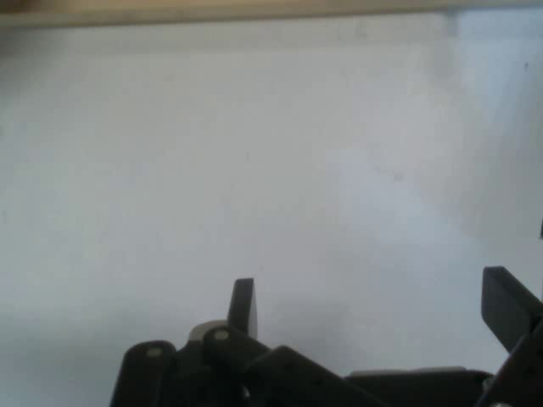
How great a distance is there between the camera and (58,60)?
29.8 centimetres

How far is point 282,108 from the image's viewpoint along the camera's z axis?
0.303 m

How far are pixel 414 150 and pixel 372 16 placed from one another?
84 millimetres

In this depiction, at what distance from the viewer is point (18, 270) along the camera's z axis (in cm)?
29.3

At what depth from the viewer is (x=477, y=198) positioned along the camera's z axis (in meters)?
0.306

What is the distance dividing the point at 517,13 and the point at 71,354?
329 millimetres

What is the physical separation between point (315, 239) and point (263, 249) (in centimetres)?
3.1

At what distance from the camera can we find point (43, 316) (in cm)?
29.3

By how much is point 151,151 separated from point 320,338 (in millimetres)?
147

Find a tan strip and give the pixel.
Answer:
(221, 11)

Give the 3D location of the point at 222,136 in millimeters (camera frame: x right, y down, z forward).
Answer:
(-29, -39, 301)

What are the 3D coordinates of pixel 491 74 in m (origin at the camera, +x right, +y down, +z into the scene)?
(0.131, -0.077, 0.310)

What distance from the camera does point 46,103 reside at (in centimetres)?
29.7

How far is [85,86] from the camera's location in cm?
29.8

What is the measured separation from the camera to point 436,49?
308 mm
